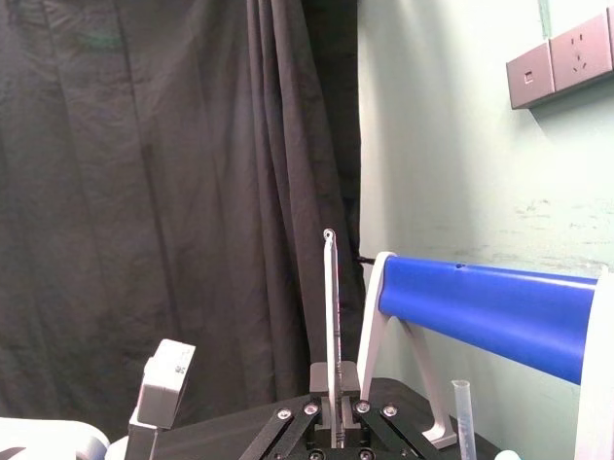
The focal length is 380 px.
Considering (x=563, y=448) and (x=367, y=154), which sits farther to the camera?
(x=367, y=154)

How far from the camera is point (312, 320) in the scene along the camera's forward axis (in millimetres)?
887

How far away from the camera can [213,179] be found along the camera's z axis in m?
1.133

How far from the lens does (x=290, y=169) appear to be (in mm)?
889

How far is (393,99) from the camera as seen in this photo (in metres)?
1.107

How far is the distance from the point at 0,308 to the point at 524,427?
135.8 centimetres

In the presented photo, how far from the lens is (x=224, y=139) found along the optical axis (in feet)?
3.727

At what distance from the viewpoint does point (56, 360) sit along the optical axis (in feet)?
3.568

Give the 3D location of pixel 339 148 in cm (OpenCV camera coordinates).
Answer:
(9.4, -23.9, 112.6)

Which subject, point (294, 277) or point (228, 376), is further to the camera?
point (228, 376)

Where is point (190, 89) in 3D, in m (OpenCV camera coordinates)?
(-0.339, -0.408, 1.119)

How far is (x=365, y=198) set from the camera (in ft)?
4.415

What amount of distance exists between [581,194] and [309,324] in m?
0.590

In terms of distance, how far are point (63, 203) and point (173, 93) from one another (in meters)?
0.443

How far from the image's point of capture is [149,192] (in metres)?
1.112

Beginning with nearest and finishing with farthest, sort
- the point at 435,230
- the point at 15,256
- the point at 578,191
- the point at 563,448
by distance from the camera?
the point at 578,191, the point at 563,448, the point at 435,230, the point at 15,256

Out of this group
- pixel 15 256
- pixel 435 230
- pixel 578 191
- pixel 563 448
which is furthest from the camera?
pixel 15 256

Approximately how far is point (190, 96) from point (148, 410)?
1.049m

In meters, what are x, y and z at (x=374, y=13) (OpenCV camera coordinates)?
(0.201, -0.649, 1.145)

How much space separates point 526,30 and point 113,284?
1162mm

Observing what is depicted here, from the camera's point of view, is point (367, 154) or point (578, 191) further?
point (367, 154)

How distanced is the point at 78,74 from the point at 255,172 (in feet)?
1.883

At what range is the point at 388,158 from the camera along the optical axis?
1.168 meters
